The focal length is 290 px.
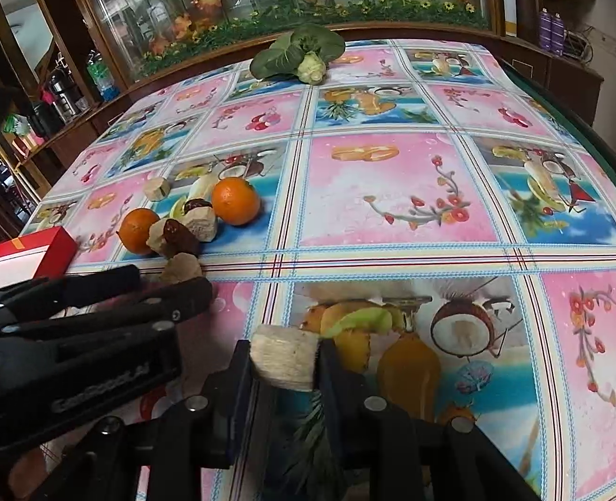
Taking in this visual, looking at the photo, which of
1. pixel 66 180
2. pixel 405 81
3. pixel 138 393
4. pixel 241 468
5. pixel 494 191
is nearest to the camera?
pixel 138 393

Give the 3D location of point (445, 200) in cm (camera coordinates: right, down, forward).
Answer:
(9.0, -3.4, 17.5)

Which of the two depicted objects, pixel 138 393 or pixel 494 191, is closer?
pixel 138 393

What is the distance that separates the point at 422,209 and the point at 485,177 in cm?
6.9

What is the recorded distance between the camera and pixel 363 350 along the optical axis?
0.404 ft

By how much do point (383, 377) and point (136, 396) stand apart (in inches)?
3.79

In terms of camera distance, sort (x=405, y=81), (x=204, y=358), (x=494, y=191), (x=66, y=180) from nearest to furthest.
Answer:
(x=204, y=358) < (x=494, y=191) < (x=405, y=81) < (x=66, y=180)

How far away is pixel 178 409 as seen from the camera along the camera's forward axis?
2.61 inches

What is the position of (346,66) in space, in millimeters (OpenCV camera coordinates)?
(65, -290, 389)

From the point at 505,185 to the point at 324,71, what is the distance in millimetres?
279

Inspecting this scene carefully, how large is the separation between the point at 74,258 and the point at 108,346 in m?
0.229

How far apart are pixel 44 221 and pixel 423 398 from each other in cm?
47.6

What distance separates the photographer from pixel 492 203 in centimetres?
16.7

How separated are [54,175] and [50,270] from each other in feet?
6.897

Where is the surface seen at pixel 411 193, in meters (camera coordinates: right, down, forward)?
(0.069, -0.038, 0.183)

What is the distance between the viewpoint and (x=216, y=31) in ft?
3.208

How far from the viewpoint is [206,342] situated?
13.8cm

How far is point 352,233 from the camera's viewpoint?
0.554ft

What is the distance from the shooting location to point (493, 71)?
1.112 ft

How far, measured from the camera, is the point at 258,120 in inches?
11.91

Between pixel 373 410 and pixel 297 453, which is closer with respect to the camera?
pixel 373 410

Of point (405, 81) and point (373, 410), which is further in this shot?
point (405, 81)

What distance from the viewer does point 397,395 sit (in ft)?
0.352
